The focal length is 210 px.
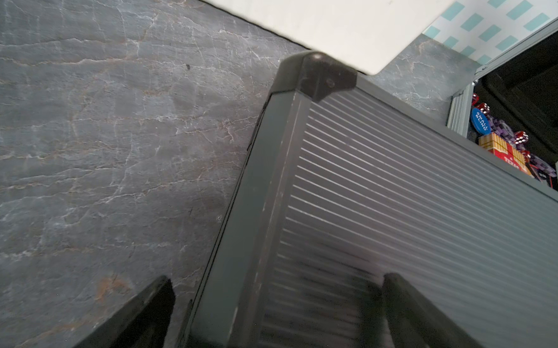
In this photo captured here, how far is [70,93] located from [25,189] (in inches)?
2.95

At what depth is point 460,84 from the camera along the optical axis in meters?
0.418

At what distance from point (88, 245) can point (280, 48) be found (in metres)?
0.267

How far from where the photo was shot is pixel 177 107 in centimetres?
19.3

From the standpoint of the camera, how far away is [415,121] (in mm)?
154

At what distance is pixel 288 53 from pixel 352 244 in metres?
0.244

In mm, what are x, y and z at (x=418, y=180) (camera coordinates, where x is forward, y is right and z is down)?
(137, 89, 4)

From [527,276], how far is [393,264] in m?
0.115

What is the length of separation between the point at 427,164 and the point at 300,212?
10.5 cm

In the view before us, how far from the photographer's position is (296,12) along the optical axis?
23.5 centimetres

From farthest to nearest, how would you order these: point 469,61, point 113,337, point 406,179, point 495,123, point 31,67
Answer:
point 469,61, point 495,123, point 31,67, point 406,179, point 113,337

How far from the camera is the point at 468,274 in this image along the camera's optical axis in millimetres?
127

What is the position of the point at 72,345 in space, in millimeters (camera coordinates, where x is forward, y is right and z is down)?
(124, -120, 94)

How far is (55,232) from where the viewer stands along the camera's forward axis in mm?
136

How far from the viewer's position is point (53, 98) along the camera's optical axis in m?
0.160

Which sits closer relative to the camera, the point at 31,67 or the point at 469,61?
the point at 31,67

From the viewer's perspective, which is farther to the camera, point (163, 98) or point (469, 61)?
point (469, 61)

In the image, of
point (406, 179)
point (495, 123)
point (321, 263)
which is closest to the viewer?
point (321, 263)

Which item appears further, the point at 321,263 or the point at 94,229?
the point at 94,229

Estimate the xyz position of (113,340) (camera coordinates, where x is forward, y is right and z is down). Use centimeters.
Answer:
(6.3, -4.9, 4.6)

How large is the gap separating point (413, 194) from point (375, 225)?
0.129ft

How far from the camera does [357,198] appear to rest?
11.4 centimetres

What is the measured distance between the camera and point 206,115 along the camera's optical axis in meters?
0.202
